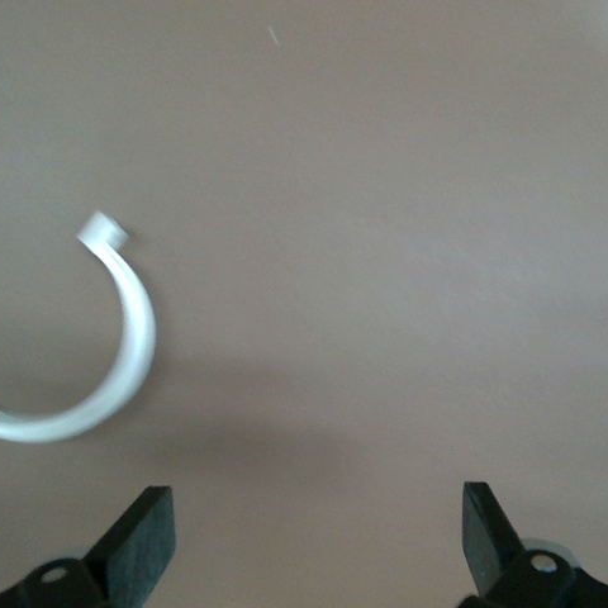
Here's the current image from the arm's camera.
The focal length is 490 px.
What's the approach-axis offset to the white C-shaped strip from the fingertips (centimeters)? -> 21.4
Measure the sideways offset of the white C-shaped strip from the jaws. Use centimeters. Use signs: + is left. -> 17.7
